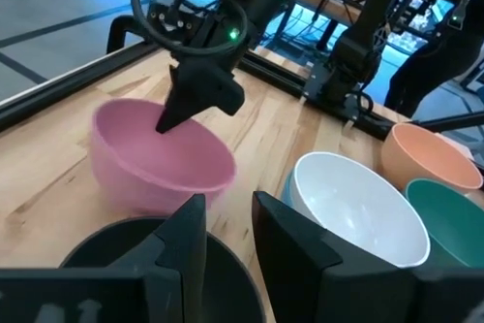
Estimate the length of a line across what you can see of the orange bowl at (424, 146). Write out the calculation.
True span ≈ 14.3 cm
Opposite edges: (381, 155), (468, 159)
Span in the image = sqrt((468 - 381)^2 + (159 - 155)^2) = 87 px
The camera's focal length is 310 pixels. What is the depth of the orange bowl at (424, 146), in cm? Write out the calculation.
Distance from the camera = focal length * true span / span in the image = 310 * 14.3 / 87 = 51.0 cm
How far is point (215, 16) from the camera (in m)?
0.309
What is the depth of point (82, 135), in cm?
40.5
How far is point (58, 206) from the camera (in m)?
0.323
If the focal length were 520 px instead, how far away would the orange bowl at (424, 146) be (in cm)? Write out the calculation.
Distance from the camera = focal length * true span / span in the image = 520 * 14.3 / 87 = 85.5 cm
